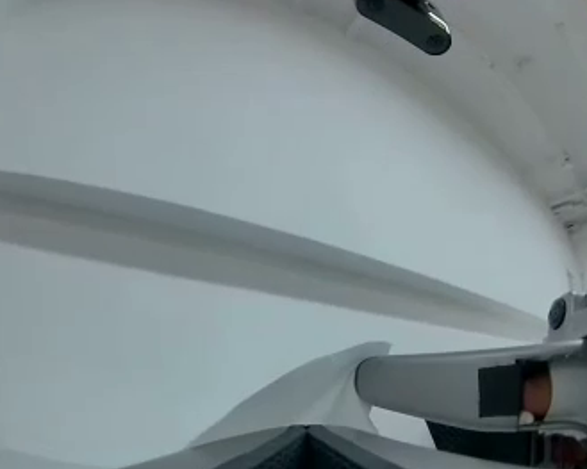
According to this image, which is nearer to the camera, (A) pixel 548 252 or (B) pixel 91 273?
(B) pixel 91 273

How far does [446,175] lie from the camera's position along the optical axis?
4.893 ft

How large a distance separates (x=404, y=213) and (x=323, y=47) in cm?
107.5

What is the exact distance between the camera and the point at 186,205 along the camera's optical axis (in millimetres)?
757

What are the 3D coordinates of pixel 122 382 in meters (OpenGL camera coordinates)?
(-0.501, -0.399, -0.619)

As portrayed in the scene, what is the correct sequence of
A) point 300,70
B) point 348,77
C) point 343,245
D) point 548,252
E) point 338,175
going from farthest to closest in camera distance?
point 548,252 → point 348,77 → point 300,70 → point 338,175 → point 343,245

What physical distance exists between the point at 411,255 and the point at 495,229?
1.00 metres

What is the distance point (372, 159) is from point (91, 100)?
3.598 feet

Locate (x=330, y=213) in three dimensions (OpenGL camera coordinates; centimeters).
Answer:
(13.2, 7.8, -96.7)

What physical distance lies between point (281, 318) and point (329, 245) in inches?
11.91

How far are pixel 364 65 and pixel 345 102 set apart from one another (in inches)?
20.92

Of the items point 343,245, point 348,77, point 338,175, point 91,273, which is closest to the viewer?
point 91,273

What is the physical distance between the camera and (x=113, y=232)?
79.0 cm

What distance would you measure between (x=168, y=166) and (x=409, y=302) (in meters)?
1.12

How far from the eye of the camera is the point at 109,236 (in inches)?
30.75

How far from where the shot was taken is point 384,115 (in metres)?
1.42

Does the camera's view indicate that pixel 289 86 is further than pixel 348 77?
No

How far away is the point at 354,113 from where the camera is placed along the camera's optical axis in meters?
1.29

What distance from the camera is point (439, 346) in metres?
1.15

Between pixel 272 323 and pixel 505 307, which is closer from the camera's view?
pixel 272 323

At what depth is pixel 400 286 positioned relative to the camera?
1.18 meters

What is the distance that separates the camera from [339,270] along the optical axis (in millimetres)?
1071

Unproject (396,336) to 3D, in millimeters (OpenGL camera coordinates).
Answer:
(455, -432, -1065)
